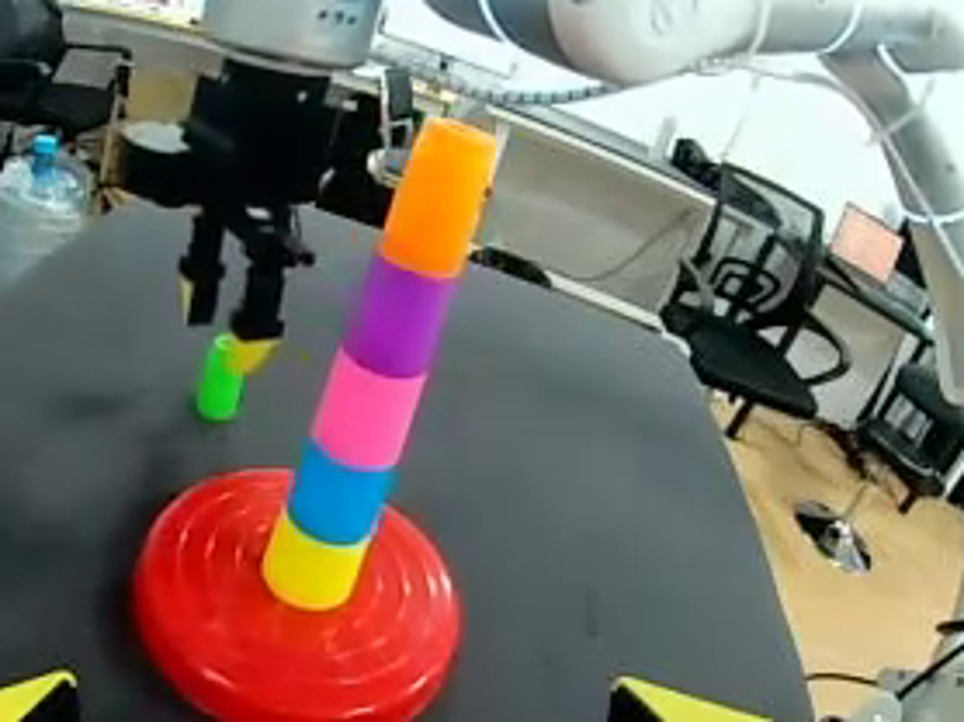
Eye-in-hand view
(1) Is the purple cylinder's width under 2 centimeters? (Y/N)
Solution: N
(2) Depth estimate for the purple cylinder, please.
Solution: 27.1 centimeters
